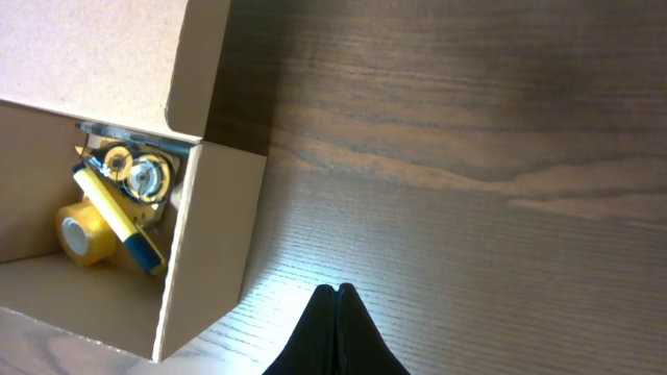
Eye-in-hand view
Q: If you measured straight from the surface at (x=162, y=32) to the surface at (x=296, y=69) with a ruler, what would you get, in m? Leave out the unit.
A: 0.114
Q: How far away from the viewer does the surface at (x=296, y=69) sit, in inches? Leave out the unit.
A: 11.2
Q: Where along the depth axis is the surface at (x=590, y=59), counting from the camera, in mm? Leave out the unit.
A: 239
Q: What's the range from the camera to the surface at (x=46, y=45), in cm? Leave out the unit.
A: 21.4
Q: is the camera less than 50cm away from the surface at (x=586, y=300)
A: yes
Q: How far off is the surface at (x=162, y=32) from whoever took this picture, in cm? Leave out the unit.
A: 19.4
